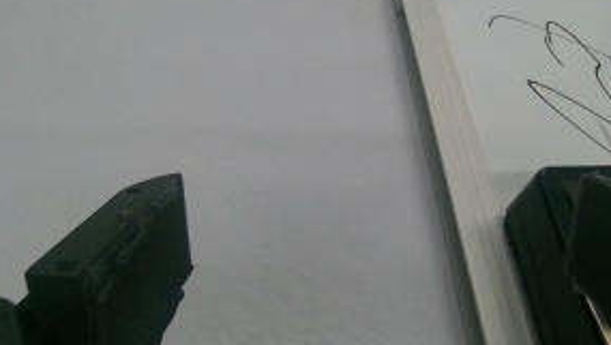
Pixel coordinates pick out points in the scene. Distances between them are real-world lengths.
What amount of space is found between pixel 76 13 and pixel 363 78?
5.40 inches

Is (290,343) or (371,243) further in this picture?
(371,243)

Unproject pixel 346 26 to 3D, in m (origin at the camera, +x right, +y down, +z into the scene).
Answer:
(0.020, -0.071, 0.228)

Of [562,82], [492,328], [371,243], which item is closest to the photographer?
[492,328]

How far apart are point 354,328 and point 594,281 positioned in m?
0.074

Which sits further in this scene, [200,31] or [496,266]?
[200,31]

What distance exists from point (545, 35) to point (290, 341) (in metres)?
0.188

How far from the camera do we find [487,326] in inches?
5.26

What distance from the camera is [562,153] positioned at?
7.11 inches

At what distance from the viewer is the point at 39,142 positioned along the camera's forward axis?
0.591ft

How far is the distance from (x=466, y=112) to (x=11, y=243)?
171 millimetres

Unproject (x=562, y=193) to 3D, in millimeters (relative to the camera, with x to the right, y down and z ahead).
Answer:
(74, 6, 129)

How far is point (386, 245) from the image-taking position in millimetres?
159

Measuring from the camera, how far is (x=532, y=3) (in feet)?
0.766

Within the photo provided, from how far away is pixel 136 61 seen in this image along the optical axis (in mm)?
208

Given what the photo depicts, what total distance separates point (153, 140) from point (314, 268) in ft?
0.266

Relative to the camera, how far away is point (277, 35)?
22.2 cm

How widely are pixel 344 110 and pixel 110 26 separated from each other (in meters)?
0.116

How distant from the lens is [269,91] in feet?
0.659

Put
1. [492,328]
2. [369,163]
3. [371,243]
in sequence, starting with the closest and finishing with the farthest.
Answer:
1. [492,328]
2. [371,243]
3. [369,163]

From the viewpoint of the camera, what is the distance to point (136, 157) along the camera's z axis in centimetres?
17.7

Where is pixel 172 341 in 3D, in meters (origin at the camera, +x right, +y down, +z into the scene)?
(-0.039, 0.050, 0.138)

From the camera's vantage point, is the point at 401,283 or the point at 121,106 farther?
the point at 121,106
